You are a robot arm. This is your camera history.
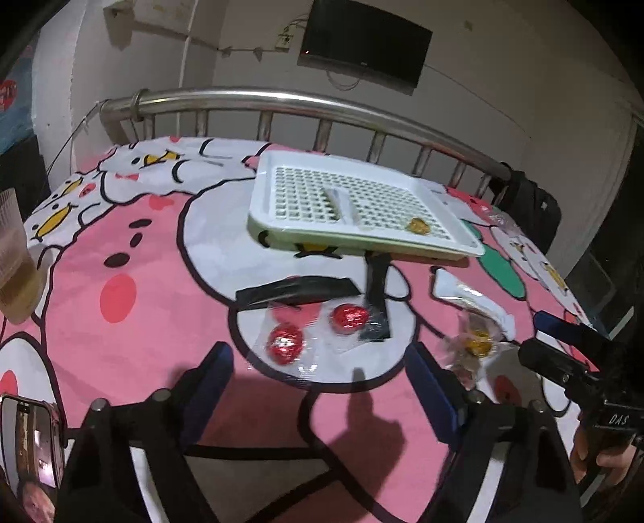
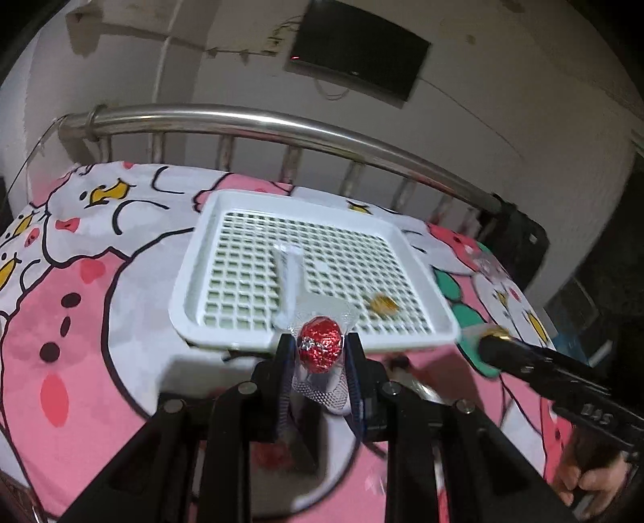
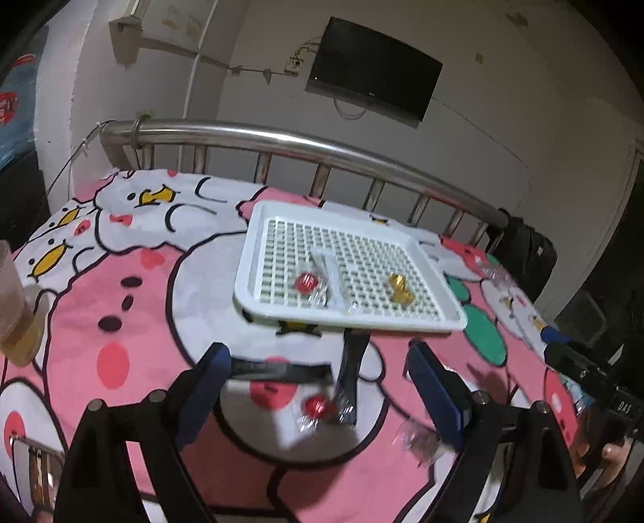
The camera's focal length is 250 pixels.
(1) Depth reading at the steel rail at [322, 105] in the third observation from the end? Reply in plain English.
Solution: I'd estimate 441mm.
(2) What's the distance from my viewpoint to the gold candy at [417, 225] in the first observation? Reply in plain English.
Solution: The depth is 312mm.
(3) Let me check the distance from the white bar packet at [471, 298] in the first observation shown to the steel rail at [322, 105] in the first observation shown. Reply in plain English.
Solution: 472mm or so.
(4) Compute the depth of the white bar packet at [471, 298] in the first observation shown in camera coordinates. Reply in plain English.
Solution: Roughly 239mm from the viewpoint.
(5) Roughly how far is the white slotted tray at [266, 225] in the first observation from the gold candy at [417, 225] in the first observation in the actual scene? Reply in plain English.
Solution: It comes to 206mm.
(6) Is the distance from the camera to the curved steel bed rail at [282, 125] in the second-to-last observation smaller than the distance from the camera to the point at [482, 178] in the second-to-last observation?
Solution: yes
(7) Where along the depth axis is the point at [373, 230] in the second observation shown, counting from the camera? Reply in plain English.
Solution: Roughly 421mm from the viewpoint.
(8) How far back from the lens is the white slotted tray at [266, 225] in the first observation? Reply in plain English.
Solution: Estimated at 219mm.
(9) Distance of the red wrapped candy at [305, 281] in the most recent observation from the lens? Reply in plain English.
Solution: It's about 288mm away.
